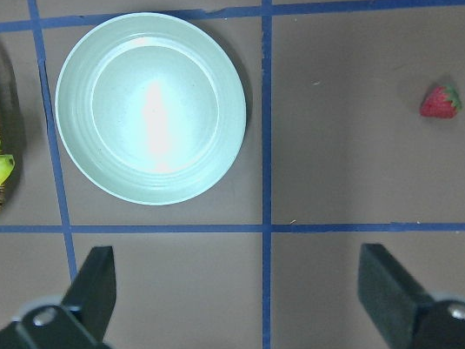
Input: 0.1 m wide hole, the plate pass or not
[A] No
[B] Yes
Output: A
Input: Where along the depth axis is the plate, counting from the camera?
[A] 0.048 m
[B] 0.432 m
[C] 0.099 m
[D] 0.207 m
Output: B
Input: how far away is the plate at pixel 150,108 from the strawberry at pixel 441,104
[A] 0.180 m
[B] 0.112 m
[C] 0.288 m
[D] 0.070 m
Output: C
Input: I want to know how far the strawberry is from the camera.
[A] 0.188 m
[B] 0.388 m
Output: B
